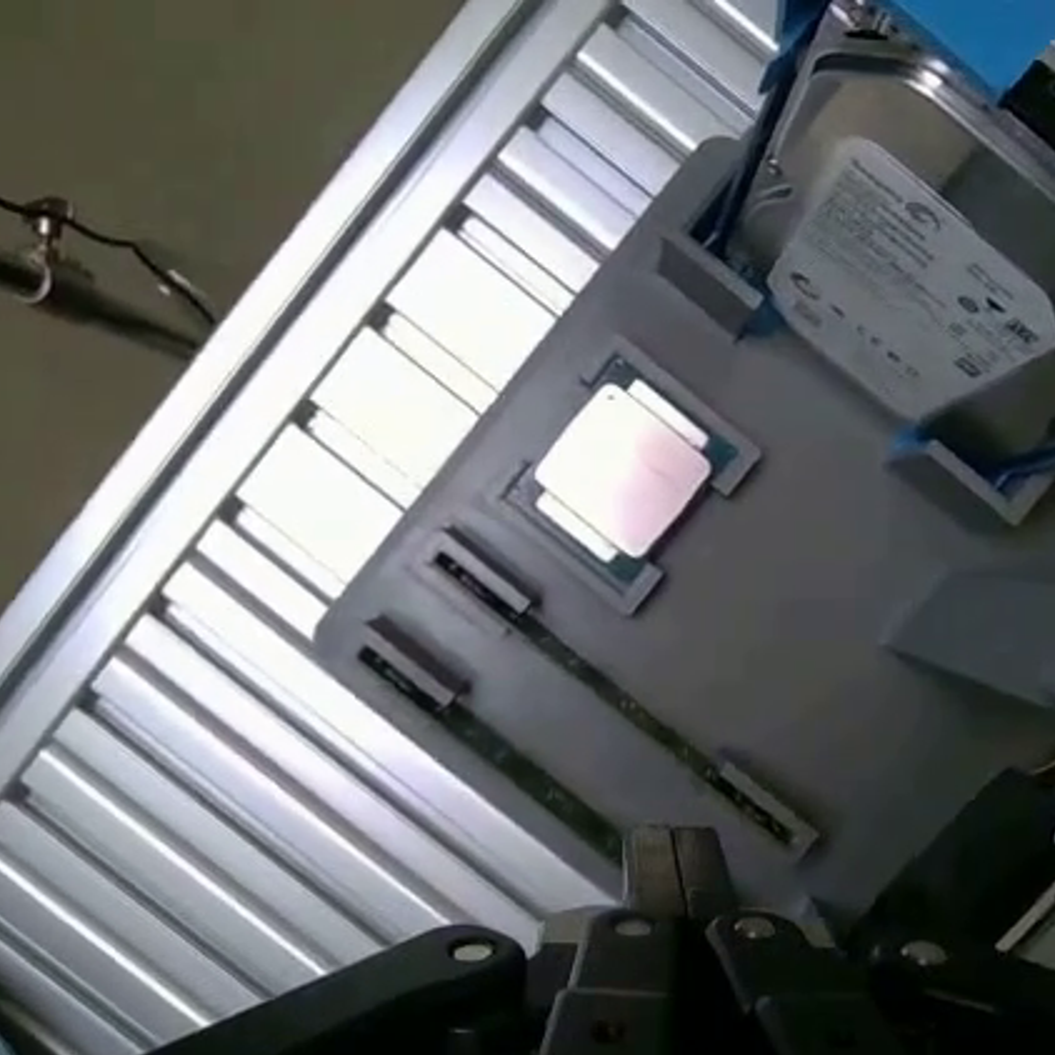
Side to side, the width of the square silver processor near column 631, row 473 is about 42 millimetres.
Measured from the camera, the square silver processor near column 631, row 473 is 295 millimetres away.
